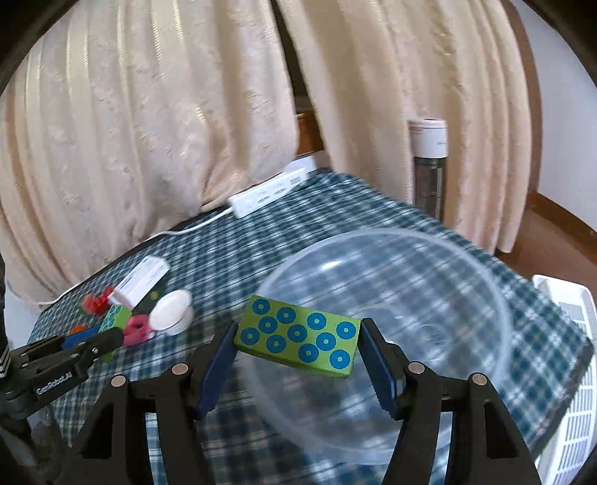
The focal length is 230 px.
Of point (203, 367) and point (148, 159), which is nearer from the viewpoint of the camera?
point (203, 367)

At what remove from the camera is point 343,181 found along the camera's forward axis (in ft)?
1.537

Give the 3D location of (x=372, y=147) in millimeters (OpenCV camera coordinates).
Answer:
(175, -276, 487)

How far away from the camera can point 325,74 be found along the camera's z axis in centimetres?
41.5

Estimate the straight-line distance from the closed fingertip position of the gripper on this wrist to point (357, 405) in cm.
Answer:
8.0

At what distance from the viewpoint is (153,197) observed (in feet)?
1.402

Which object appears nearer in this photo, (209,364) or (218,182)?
(209,364)

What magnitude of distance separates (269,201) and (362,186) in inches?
7.64

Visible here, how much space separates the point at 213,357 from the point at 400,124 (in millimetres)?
531

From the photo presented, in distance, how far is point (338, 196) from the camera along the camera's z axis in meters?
0.413

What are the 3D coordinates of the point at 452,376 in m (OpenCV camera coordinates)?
(0.116, 0.087, 0.131)

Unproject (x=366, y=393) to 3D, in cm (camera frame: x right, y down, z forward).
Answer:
(4.9, 9.7, 14.6)

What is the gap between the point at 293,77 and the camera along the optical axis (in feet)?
1.484

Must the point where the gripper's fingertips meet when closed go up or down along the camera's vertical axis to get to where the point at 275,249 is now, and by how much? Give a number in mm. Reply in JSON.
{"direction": "up", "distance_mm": 55}

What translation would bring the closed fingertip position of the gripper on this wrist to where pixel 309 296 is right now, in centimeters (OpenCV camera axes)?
(0.9, -0.1, 11.0)

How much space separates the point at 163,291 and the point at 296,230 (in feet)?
0.765

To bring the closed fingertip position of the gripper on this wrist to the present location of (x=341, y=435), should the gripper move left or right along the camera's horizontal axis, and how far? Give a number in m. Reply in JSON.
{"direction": "right", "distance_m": 0.028}

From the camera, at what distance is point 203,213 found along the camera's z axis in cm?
51.6

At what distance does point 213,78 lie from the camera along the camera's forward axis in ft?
1.185

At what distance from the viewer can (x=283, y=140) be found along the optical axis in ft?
1.329

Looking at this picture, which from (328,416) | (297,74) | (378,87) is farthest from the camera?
(297,74)

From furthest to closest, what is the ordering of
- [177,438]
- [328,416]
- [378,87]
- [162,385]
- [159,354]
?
[378,87] → [159,354] → [328,416] → [162,385] → [177,438]

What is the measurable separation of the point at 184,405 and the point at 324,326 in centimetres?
7.4

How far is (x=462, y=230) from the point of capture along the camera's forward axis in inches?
30.89

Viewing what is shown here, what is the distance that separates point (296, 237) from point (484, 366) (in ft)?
0.938

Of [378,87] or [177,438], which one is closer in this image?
[177,438]

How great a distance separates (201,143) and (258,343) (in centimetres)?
46.4
